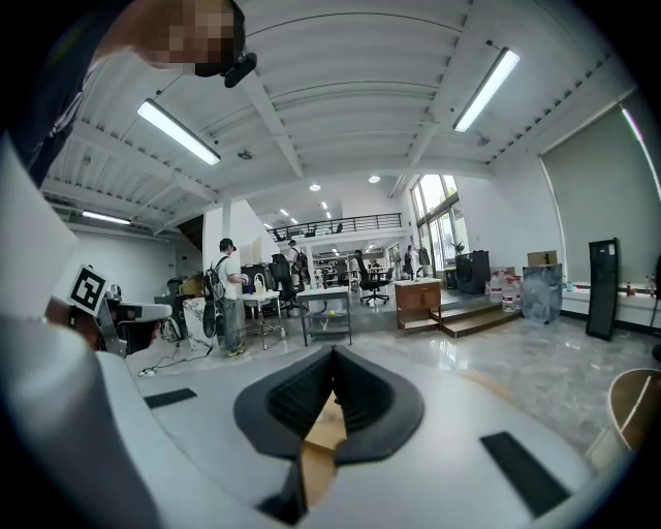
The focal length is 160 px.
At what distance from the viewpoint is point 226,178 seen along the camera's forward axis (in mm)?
2315

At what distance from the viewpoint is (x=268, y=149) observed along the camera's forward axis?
1.889 m

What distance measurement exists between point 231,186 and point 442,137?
3867mm

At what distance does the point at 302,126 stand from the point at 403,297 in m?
2.662

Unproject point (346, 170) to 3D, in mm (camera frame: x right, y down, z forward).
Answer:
(225, -1624, 2388)

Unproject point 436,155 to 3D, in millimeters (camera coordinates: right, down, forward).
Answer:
(1891, -2047, 2188)

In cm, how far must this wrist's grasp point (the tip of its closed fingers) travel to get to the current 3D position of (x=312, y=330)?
240.1

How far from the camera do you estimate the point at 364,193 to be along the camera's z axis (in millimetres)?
5668

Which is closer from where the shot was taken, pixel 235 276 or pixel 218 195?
pixel 235 276

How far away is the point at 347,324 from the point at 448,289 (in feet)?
9.552

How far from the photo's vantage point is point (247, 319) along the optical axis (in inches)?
106.29

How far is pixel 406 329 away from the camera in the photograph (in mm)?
2040

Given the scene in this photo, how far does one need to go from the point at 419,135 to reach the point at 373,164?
0.880 meters

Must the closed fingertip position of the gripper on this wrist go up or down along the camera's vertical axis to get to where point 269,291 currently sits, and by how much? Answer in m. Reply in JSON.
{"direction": "down", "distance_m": 0.350}

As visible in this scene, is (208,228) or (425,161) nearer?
(425,161)

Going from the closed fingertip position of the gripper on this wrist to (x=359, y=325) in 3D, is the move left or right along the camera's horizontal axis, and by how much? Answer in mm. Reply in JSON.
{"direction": "right", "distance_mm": 450}

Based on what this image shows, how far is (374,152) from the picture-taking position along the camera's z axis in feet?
7.246

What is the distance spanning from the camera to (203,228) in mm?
2856

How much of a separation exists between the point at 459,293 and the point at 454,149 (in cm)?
286.3

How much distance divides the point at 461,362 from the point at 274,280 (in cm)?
299.8

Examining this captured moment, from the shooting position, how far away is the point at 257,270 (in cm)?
273.6

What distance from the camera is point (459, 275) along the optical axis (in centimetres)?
301.5

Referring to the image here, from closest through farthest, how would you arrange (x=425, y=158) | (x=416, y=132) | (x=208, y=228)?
(x=416, y=132), (x=425, y=158), (x=208, y=228)

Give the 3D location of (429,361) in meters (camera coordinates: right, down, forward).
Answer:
(1.020, 1.002, 1.357)

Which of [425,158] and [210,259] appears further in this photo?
[210,259]

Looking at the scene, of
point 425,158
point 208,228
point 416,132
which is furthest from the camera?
point 208,228

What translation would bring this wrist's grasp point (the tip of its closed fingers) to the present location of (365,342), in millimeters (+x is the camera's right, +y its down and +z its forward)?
(458, 1017, 1952)
